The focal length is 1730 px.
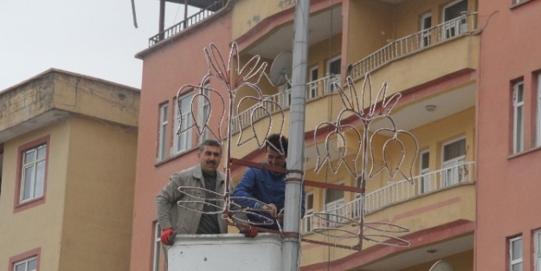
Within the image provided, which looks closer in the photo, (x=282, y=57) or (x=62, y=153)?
(x=282, y=57)

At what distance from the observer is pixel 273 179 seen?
16.9 m

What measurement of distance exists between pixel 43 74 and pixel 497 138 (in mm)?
16734

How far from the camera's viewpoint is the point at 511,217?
3002cm

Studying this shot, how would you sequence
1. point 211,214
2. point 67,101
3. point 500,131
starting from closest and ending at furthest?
point 211,214, point 500,131, point 67,101

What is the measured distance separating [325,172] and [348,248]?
21381 millimetres

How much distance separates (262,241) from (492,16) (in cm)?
1673

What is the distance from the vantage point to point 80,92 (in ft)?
146

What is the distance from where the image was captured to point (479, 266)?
100ft

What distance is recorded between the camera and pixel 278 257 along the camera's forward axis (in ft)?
51.0

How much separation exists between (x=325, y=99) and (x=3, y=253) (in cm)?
1413

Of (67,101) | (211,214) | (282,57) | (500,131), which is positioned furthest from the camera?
(67,101)

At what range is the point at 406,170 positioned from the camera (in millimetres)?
34594

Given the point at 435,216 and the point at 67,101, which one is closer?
the point at 435,216

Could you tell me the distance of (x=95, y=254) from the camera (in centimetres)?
4469

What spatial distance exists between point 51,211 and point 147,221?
335cm

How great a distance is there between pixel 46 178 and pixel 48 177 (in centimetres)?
9

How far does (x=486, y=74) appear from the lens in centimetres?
3145

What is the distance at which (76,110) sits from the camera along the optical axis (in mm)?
44312

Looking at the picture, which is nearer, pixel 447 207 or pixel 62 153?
pixel 447 207

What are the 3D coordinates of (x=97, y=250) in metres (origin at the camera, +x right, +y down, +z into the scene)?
(-4.49, 2.98, 44.72)

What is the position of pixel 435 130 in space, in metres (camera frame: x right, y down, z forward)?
(3.28, -0.10, 34.28)

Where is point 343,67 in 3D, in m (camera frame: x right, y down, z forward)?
(1.49, -1.38, 35.31)
